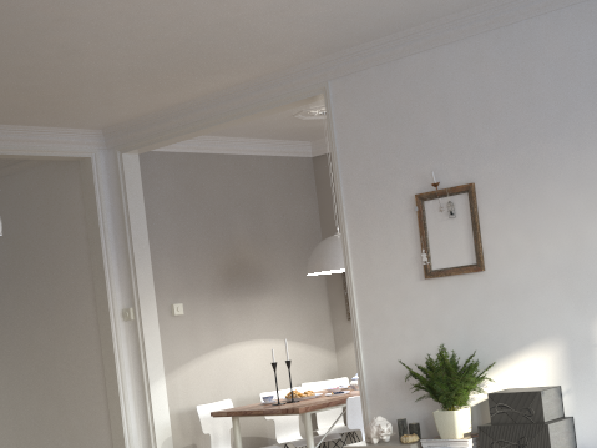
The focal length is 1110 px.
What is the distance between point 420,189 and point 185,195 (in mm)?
2849

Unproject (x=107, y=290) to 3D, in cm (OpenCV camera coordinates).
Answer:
(-134, 47, 785)

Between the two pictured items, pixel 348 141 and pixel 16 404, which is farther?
pixel 16 404

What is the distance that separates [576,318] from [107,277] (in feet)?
12.0

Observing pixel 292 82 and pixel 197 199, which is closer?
pixel 292 82

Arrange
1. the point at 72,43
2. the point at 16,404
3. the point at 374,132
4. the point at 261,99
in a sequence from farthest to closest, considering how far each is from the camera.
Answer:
1. the point at 16,404
2. the point at 261,99
3. the point at 374,132
4. the point at 72,43

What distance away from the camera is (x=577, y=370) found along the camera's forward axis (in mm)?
5409

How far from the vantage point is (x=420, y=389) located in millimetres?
5793

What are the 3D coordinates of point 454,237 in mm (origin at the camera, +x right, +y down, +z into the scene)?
(840, 74, 5928)

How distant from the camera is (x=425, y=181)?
6.06 meters

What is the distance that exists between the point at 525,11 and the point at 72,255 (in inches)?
157

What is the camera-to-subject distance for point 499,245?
5728 mm

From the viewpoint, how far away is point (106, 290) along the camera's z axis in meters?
7.85

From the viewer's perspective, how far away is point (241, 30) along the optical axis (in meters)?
5.68

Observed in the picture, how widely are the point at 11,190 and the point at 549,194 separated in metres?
4.67

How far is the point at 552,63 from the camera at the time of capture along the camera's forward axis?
5491 millimetres

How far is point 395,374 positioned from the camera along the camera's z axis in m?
6.23

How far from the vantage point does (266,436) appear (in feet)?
28.6

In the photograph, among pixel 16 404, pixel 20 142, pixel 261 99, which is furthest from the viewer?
pixel 16 404

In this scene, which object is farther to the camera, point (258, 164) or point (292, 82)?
point (258, 164)

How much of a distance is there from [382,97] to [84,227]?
2769mm

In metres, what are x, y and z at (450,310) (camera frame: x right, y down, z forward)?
(0.83, 0.47, 5.95)

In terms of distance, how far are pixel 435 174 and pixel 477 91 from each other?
51 centimetres
